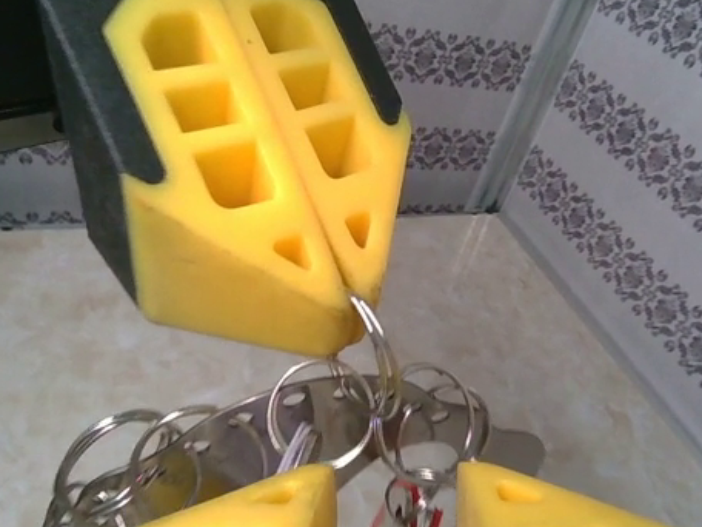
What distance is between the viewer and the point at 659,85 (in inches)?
26.69

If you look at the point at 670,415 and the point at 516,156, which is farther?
the point at 516,156

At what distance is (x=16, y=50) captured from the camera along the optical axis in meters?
0.120

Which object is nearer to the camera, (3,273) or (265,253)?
(265,253)

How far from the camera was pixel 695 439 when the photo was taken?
641mm

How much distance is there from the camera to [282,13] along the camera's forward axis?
0.108 m

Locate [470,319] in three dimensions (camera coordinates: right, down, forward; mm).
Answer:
(141, 66, 705)

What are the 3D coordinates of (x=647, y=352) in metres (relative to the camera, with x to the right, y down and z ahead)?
(0.361, 0.108, 0.712)

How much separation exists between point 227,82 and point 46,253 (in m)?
0.612

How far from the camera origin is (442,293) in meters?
0.731

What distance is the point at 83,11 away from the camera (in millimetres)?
92

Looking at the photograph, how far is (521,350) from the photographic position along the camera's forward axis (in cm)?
68.5

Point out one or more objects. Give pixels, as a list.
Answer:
- keyring (348, 419)

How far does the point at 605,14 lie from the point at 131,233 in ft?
2.635

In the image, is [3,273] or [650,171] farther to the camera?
[650,171]

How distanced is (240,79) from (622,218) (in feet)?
2.410

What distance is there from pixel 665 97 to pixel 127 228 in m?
0.726

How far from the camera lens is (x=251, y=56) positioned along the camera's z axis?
0.332 ft
